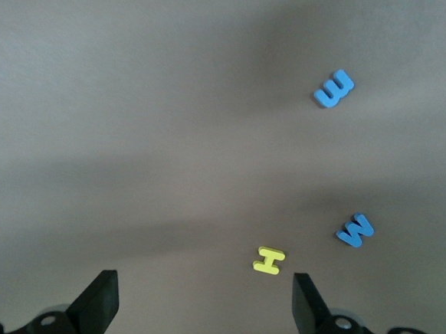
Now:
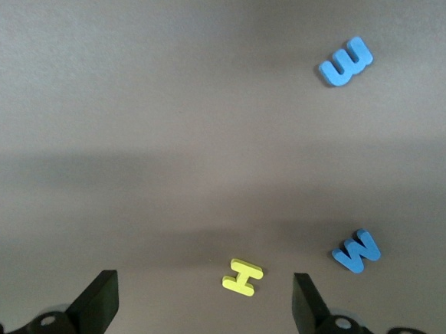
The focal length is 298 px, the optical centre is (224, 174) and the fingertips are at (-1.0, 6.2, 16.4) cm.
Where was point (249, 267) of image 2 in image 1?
[274, 252]
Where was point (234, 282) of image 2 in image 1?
[263, 265]
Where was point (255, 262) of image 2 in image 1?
[278, 247]
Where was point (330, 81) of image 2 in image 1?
[323, 104]
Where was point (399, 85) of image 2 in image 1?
[376, 102]
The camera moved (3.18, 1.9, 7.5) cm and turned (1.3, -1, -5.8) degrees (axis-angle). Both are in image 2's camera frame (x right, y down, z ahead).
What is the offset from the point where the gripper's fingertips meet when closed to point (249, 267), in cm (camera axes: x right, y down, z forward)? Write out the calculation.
In image 1: (274, 252)
Lens distortion: small
Without the rotation = (274, 252) rotated by (-1.3, 1, 5.8) degrees = (271, 264)
Shift in x = 271 - 249 = 22 px
Pixels from centre = 271 - 224 = 47 px
Depth = (focal length · move right - pixels from centre · move ahead) / shift = (298 · 3.18 - 47 · 7.5) / 22 = (947.64 - 352.5) / 22 = 595.14 / 22 = 27.1 cm
Right of the camera = (x - centre x) · depth / focal length = (249 - 224) · 27.1 / 298 = 2.3 cm
Down from the camera = (y - centre y) · depth / focal length = (267 - 174) · 27.1 / 298 = 8.5 cm
From the fingertips = (right, down, depth) - fingertips = (2.3, 8.5, 27.1) - (-1.0, 6.2, 16.4) = (3.3, 2.3, 10.7) cm
Would closing now pinch that exact spot? no
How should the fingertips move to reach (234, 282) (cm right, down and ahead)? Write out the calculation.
In image 1: (263, 265)
Lens distortion: small
Without the rotation = (263, 265) rotated by (-1.3, 1, 5.8) degrees = (259, 276)
Shift in x = 259 - 234 = 25 px
Pixels from centre = 259 - 224 = 35 px
Depth = (focal length · move right - pixels from centre · move ahead) / shift = (298 · 3.18 - 35 · 7.5) / 25 = (947.64 - 262.5) / 25 = 685.14 / 25 = 27.4 cm
Right of the camera = (x - centre x) · depth / focal length = (234 - 224) · 27.4 / 298 = 0.9 cm
Down from the camera = (y - centre y) · depth / focal length = (282 - 174) · 27.4 / 298 = 9.9 cm
From the fingertips = (right, down, depth) - fingertips = (0.9, 9.9, 27.4) - (-1.0, 6.2, 16.4) = (1.9, 3.7, 11.0) cm
Would closing now pinch that exact spot? no
